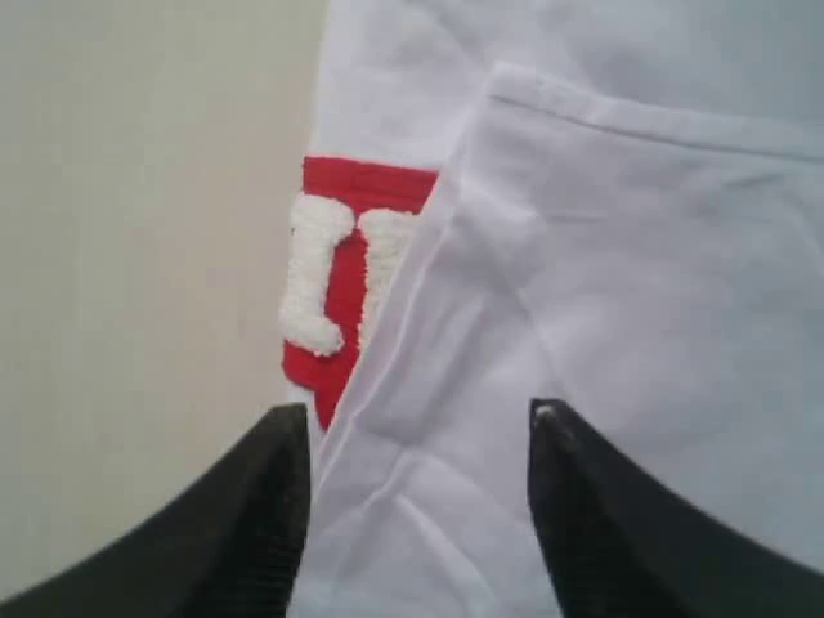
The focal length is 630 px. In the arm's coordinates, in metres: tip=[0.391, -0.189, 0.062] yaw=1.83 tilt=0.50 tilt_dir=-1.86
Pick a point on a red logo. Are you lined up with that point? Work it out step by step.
Red logo: pixel (336, 277)
Where the gripper would land: (504, 380)
Error right in the image ≈ -0.046 m
Error up in the image ≈ 0.027 m
Image right, in the arm's axes = (cos(yaw), sin(yaw)) = (cos(1.83), sin(1.83)) = (-0.256, 0.967)
Image up, in the arm's axes = (-sin(yaw), cos(yaw)) = (-0.967, -0.256)
Move = error right * image right + error up * image up = -0.046 * (-0.256, 0.967) + 0.027 * (-0.967, -0.256) = (-0.014, -0.051) m
New position = tip + move = (0.391, -0.189) + (-0.014, -0.051) = (0.377, -0.240) m
Length of the move = sqrt((-0.014)^2 + (-0.051)^2) = 0.053 m
Lined up (within 0.02 m)? 0.053 >= 0.02, so no
